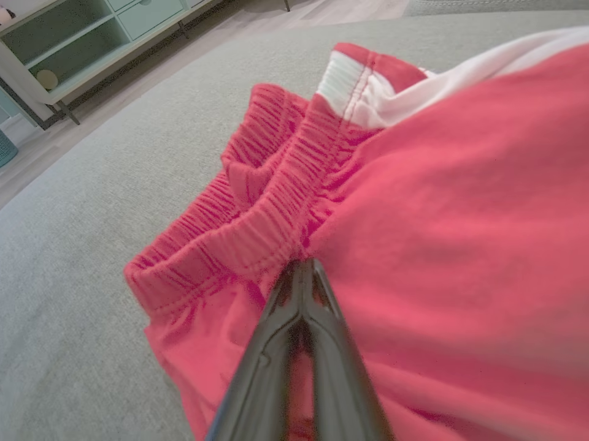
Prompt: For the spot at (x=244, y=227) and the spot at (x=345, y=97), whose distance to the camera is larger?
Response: The spot at (x=345, y=97)

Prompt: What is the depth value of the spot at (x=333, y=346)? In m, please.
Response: 0.064 m

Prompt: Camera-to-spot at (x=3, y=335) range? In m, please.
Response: 0.186 m

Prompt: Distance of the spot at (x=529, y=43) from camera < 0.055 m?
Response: No

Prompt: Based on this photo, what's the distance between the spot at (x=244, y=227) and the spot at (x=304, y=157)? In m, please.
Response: 0.035 m

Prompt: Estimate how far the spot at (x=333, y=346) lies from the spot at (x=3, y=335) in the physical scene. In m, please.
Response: 0.237 m

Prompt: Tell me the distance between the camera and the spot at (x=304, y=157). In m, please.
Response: 0.111 m

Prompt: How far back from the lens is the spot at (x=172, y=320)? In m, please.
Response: 0.107 m

